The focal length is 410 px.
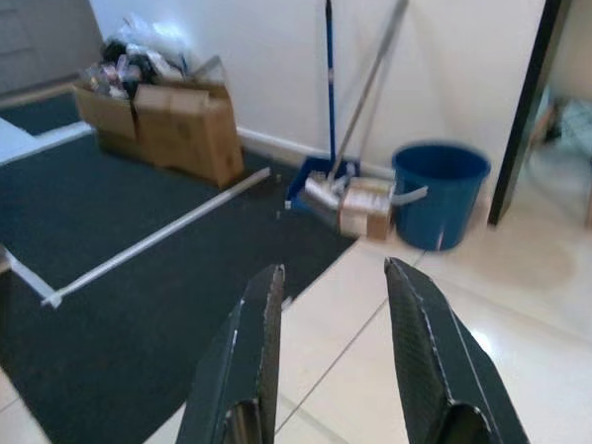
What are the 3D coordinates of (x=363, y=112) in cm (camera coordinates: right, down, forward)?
(24.8, -40.1, 148.3)

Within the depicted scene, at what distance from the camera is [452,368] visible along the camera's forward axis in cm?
6.9

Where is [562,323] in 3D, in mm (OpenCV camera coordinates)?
(677, 259, 1017)

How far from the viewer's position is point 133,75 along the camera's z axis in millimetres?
1750

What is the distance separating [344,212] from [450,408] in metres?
1.27

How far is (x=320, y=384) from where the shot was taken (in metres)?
0.95

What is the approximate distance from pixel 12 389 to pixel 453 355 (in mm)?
1251

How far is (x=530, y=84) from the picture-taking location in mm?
1103

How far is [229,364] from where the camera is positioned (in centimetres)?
6.9

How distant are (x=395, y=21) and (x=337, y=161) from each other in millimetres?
477

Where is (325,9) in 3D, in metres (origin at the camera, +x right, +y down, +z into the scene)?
(0.096, -0.702, 1.337)

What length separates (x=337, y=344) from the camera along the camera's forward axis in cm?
103.0

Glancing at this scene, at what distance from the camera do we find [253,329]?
0.08m

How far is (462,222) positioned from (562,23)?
59.3cm

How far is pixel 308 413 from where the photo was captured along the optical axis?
0.90 meters

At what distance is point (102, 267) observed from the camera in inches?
52.90

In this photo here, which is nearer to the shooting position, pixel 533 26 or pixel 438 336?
pixel 438 336

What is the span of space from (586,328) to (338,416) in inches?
26.13

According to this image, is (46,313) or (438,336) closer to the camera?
(438,336)

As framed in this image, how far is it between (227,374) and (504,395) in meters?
0.05
